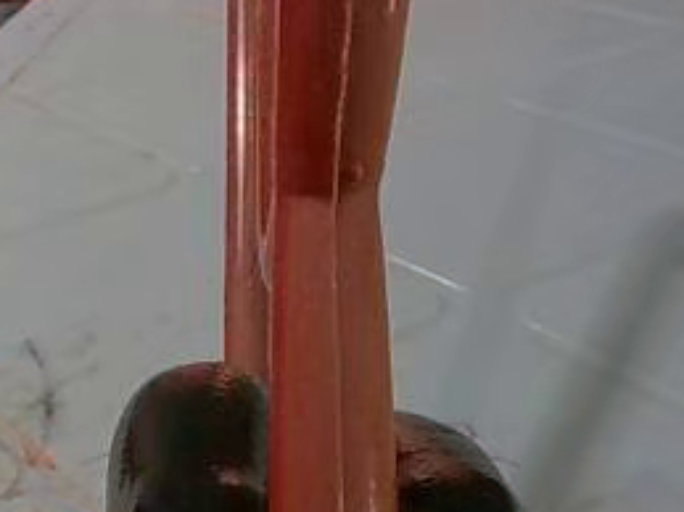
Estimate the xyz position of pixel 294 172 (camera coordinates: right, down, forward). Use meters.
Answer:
(-0.004, -0.006, 0.083)

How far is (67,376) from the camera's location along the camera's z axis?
10.36 inches

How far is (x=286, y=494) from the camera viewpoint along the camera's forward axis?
6.9 centimetres

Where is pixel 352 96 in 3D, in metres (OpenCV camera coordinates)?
(0.001, -0.012, 0.081)

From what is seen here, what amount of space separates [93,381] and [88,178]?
0.132 meters

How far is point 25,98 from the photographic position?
0.453 metres

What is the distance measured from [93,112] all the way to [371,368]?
38.0 cm

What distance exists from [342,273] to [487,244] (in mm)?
243

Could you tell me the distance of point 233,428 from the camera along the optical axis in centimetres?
7.5

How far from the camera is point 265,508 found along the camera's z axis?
70 mm

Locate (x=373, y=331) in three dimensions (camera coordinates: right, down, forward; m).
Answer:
(0.002, 0.005, 0.075)

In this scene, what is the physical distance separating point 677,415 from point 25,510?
145mm

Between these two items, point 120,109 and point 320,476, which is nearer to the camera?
point 320,476

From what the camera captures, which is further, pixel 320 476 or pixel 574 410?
pixel 574 410

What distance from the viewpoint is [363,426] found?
0.071 m

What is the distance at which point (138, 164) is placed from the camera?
0.385 meters

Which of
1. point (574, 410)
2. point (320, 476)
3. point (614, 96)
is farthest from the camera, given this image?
point (614, 96)

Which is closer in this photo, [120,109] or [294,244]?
[294,244]

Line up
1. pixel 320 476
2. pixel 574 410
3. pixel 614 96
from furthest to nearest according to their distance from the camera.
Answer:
pixel 614 96 → pixel 574 410 → pixel 320 476

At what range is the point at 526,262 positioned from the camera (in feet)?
1.008

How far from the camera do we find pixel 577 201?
34.3 cm

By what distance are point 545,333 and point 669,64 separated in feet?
0.725

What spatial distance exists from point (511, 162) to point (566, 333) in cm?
11.1
